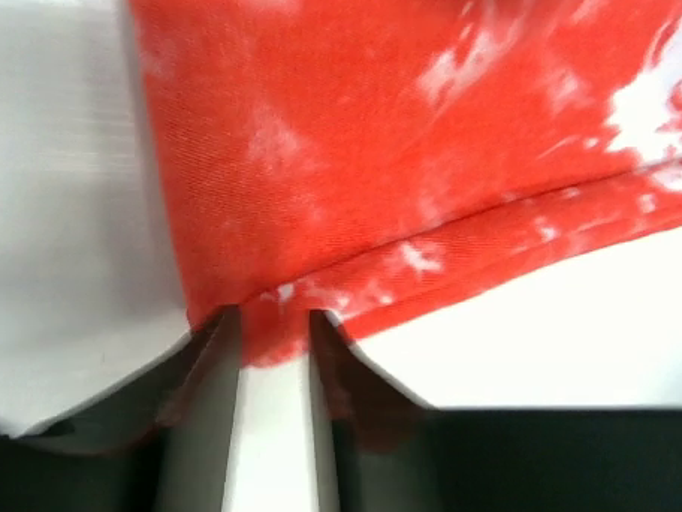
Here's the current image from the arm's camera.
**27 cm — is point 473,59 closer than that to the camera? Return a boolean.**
true

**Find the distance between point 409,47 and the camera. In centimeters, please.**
16.9 cm

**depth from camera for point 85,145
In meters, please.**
0.149 m

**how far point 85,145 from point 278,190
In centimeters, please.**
5.3 cm

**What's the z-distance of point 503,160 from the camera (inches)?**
8.2 in

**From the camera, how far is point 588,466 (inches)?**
1.3 in

